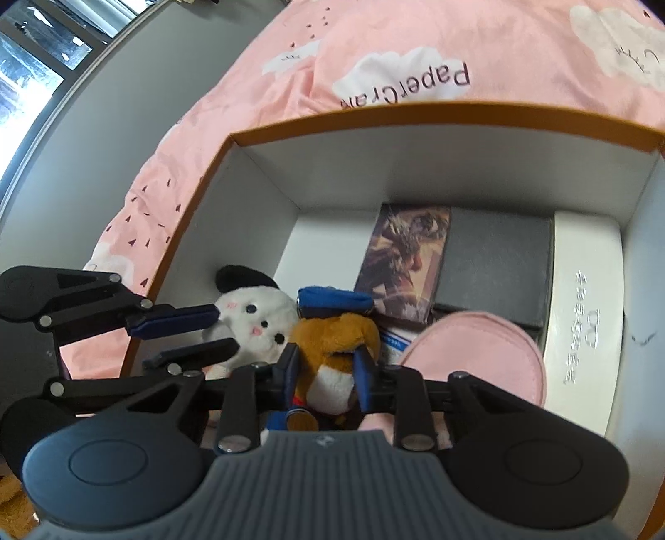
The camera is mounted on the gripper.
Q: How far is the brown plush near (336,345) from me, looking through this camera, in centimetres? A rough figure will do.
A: 15
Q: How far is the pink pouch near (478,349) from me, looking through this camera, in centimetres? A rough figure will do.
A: 14
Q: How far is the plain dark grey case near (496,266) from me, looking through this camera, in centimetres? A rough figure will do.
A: 17
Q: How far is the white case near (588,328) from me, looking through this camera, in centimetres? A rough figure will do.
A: 13
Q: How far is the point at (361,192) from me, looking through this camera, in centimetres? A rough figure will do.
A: 24
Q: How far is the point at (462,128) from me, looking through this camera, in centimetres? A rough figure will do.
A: 14
